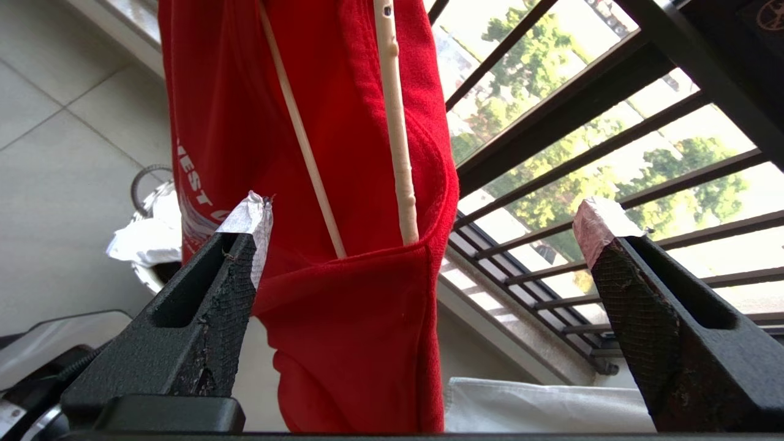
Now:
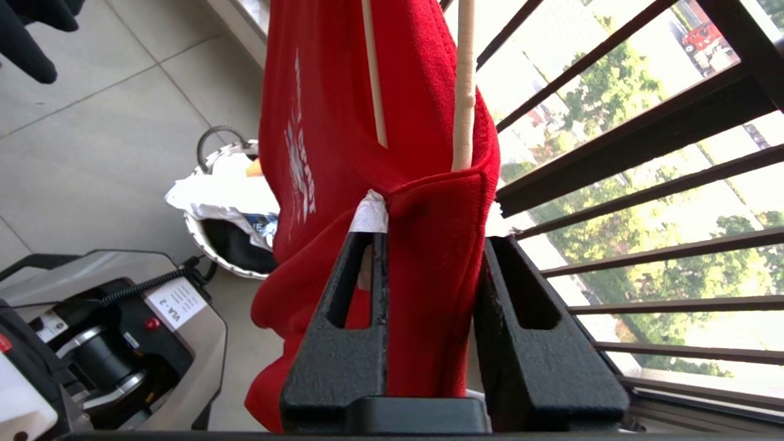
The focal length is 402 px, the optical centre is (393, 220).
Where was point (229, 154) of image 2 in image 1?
[167, 193]
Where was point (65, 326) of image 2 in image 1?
[22, 411]
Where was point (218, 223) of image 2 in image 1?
[171, 266]
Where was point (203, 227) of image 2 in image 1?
[156, 273]
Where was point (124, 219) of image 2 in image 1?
[65, 281]
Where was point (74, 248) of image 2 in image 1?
[15, 326]
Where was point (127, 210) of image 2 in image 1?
[65, 271]
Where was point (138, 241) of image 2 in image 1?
[86, 301]
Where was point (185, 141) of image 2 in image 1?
[115, 186]
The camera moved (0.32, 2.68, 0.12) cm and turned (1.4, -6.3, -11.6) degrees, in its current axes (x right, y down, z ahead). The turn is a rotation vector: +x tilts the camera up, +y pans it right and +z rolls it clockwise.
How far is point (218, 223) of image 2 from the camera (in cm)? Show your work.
In image 1: (171, 266)
Lens distortion: small
With the camera's turn undone = (171, 266) rotated by (-1.4, 6.3, 11.6) degrees = (220, 234)
Shift in y = 234 − 223 = 11 px
Pixels from centre = 234 − 220 = 14 px
Depth = (focal length × move down − pixels from centre × move ahead) / shift = (402 × 2.68 − 14 × 0.12) / 11 = (1077.36 − 1.68) / 11 = 1075.68 / 11 = 97.8 cm
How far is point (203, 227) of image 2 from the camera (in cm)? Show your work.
In image 1: (156, 273)
Lens distortion: small
With the camera's turn undone = (156, 273) rotated by (-1.4, 6.3, 11.6) degrees = (205, 238)
Shift in y = 238 − 227 = 11 px
Pixels from centre = 238 − 220 = 18 px
Depth = (focal length × move down − pixels from centre × move ahead) / shift = (402 × 2.68 − 18 × 0.12) / 11 = (1077.36 − 2.16) / 11 = 1075.2 / 11 = 97.7 cm
